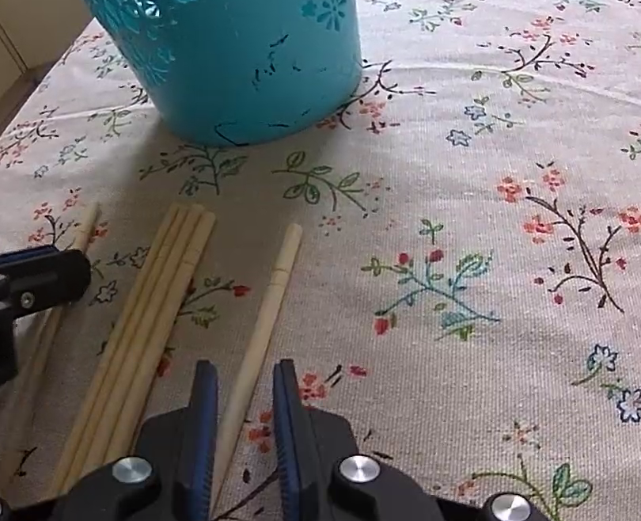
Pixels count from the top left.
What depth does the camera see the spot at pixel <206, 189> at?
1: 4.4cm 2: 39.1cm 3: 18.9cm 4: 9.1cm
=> 3
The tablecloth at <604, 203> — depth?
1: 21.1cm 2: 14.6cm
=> 2
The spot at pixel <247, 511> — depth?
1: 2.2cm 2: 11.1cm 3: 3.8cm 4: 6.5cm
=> 2
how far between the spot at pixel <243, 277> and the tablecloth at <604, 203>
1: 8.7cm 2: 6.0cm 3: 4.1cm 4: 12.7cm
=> 4
